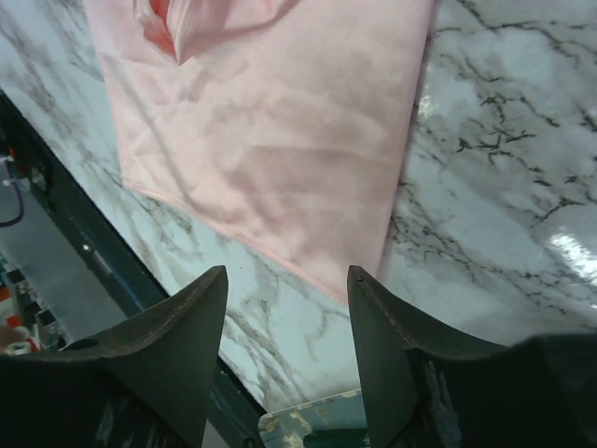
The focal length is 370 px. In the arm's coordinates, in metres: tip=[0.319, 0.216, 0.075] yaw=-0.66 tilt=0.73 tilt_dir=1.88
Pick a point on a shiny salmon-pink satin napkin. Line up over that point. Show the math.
Shiny salmon-pink satin napkin: pixel (262, 111)
Spot straight below the gripper: (357, 219)
Error right in the picture ≈ -0.060 m
Error up in the picture ≈ 0.050 m
Picture right, in the arm's axes = (cos(yaw), sin(yaw)) = (cos(-0.66), sin(-0.66)) = (0.790, -0.613)
Picture up, in the arm's axes = (-sin(yaw), cos(yaw)) = (0.613, 0.790)
Move = error right × picture right + error up × picture up = -0.060 × (0.790, -0.613) + 0.050 × (0.613, 0.790) = (-0.017, 0.076) m
Target = tip + move = (0.319, 0.216) + (-0.017, 0.076) = (0.302, 0.292) m
Distance to move = √((-0.017)² + 0.076²) = 0.078 m
Lined up to begin with (within 0.02 m)? 0.078 ≥ 0.02, so no
